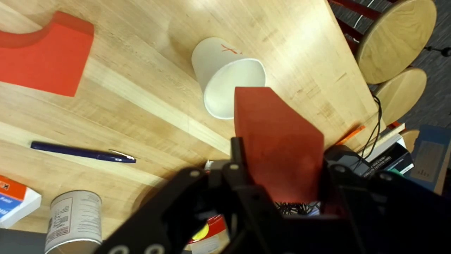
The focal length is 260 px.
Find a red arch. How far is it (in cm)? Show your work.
Location: (45, 63)
Endpoints: (34, 89), (49, 22)
Size in pixels = sqrt((49 - 34)^2 + (89 - 22)^2) = 69 px
Actual size ≈ 6.9 cm
Distance = focal length * actual size / size in pixels = 260 * 6.9 / 69 = 26.0 cm
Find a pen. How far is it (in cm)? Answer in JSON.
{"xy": [82, 152], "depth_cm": 37.0}
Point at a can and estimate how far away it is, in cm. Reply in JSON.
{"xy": [75, 215], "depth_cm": 39.3}
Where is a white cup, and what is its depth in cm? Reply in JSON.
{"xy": [211, 65], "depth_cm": 28.4}
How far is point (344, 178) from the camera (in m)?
0.118
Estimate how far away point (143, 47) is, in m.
0.315
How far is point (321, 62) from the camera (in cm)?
43.9
